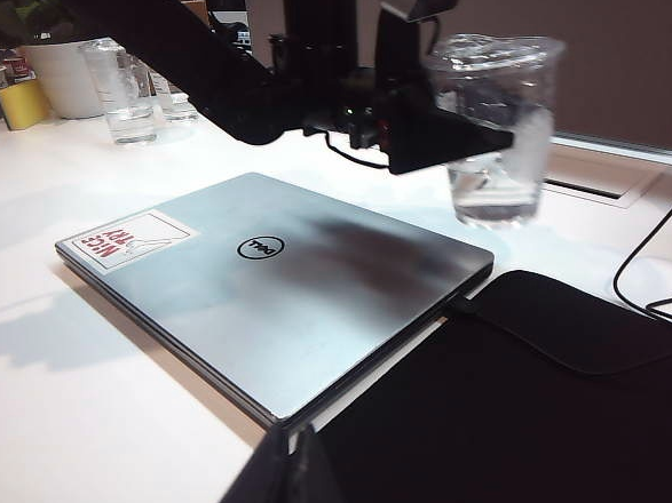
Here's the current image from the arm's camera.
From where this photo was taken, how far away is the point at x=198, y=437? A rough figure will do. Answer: 29 cm
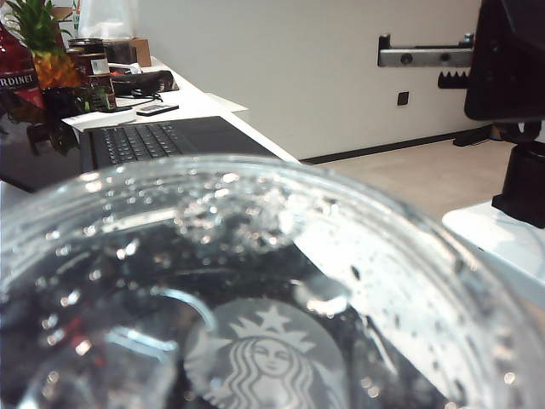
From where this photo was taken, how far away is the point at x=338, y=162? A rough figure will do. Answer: 269 cm
